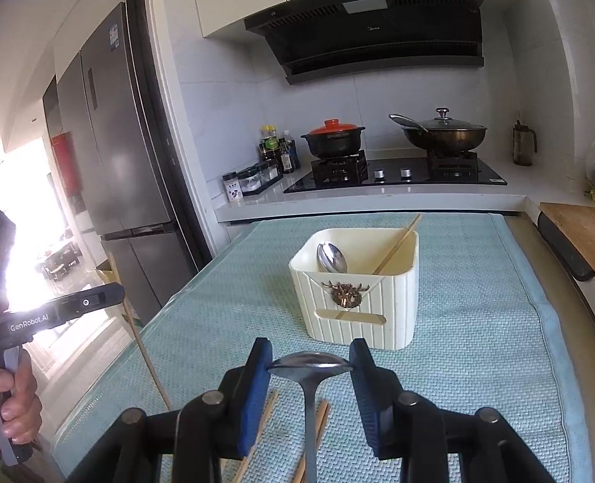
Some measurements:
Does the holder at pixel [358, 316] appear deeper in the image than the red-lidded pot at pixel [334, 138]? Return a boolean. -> False
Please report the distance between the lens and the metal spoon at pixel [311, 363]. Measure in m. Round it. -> It's 0.10 m away.
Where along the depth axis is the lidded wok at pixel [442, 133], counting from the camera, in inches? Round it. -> Somewhere near 29 in.
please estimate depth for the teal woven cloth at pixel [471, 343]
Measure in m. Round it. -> The depth is 0.31 m.
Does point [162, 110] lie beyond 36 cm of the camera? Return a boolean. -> True
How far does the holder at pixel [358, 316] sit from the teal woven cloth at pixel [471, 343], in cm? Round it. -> ~17 cm
